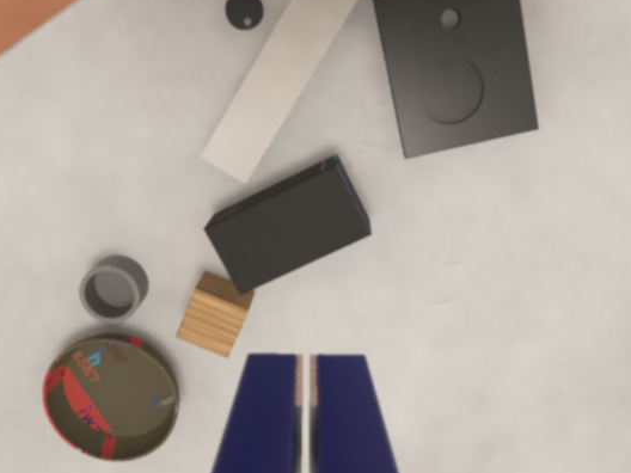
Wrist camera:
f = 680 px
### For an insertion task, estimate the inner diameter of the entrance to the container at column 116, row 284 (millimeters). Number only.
28

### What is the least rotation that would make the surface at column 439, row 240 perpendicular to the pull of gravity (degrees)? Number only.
0

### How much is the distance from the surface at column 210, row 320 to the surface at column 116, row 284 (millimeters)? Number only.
67

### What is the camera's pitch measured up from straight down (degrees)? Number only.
17

